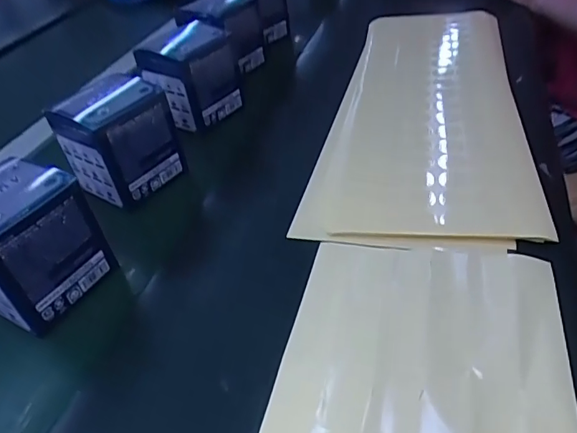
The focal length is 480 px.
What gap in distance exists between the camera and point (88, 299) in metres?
0.38

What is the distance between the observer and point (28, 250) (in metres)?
0.33

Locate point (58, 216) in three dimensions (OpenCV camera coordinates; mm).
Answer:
(-161, 0, 339)

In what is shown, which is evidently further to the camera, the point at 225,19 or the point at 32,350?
the point at 225,19

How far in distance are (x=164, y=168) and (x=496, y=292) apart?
0.32 m

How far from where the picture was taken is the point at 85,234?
363 mm

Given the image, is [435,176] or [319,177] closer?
[435,176]

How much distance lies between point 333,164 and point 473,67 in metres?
0.57

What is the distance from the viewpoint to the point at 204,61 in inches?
20.51

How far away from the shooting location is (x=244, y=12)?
62.3 cm

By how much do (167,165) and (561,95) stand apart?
0.69 metres

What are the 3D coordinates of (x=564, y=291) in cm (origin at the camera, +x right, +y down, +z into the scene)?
(66.4, 18.1, 116.5)

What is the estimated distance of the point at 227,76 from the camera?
55.7cm

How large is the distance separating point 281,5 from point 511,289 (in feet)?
1.83

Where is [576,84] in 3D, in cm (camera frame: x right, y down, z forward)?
(48.2, -22.1, 81.3)

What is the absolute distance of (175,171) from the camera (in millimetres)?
487

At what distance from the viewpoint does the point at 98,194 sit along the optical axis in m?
0.47

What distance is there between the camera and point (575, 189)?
2.704 ft

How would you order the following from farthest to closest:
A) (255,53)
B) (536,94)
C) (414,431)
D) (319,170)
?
(319,170)
(536,94)
(255,53)
(414,431)

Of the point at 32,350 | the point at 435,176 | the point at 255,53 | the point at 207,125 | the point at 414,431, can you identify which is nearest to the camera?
the point at 414,431

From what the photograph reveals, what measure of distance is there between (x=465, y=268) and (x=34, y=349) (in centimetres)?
31.7

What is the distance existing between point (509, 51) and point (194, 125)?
19.00 inches

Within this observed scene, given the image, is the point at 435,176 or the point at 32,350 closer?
the point at 32,350
